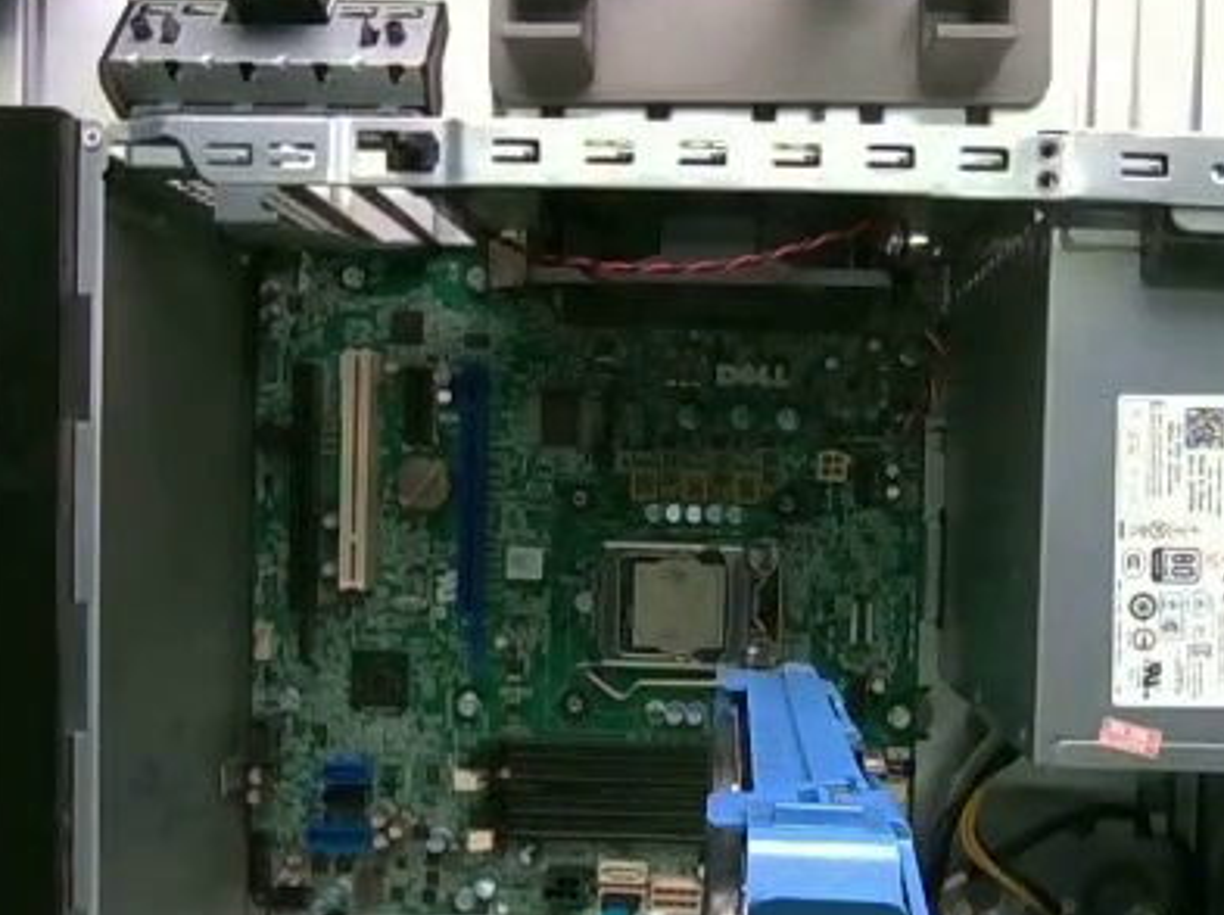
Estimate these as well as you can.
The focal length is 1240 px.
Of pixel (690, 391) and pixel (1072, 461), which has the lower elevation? Pixel (690, 391).
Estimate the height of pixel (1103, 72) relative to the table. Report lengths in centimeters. ~0 cm.
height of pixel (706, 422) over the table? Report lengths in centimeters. ~2 cm.
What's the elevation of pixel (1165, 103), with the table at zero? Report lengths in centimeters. ~0 cm.
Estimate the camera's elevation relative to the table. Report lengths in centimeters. ~46 cm.
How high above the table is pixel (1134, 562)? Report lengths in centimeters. ~16 cm.
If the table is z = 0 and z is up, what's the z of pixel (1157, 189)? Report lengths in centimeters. ~17 cm.
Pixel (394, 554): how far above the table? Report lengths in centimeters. ~2 cm.
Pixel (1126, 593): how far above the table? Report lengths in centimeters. ~16 cm.
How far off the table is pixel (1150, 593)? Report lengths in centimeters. ~16 cm.
